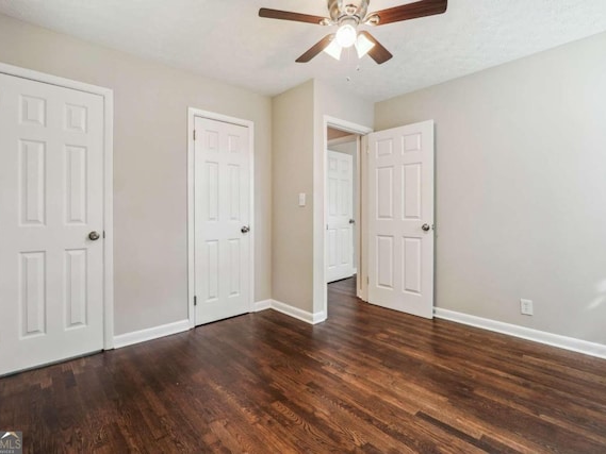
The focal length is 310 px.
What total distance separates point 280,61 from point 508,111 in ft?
6.90

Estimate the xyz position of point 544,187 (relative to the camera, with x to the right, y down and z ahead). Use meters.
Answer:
(2.05, -0.34, 2.68)

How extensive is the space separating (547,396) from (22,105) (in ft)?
12.9

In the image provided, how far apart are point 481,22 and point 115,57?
2.81 metres

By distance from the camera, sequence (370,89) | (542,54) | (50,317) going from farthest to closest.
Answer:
(370,89)
(542,54)
(50,317)

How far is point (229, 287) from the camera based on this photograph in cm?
328

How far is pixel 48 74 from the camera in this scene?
2.20 meters

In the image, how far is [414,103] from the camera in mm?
3477

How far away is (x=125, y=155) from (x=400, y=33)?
93.5 inches

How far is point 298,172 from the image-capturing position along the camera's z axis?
3.28 m

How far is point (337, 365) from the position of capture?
2.28 metres

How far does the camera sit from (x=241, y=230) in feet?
11.0

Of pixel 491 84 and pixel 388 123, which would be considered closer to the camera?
pixel 491 84

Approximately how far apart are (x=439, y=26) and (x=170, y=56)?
2137 mm

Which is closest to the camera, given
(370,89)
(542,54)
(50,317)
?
(50,317)

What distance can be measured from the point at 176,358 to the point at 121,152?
172 cm

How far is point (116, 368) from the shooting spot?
86.6 inches

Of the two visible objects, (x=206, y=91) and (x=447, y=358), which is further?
(x=206, y=91)

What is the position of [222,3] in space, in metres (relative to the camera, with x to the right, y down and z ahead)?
(-0.52, -1.44, 1.98)

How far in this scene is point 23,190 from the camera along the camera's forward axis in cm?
212

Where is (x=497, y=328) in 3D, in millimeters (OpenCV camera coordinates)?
(1810, 940, 2930)

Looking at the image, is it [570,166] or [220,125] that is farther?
[220,125]

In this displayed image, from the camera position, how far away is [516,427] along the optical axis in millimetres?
1633
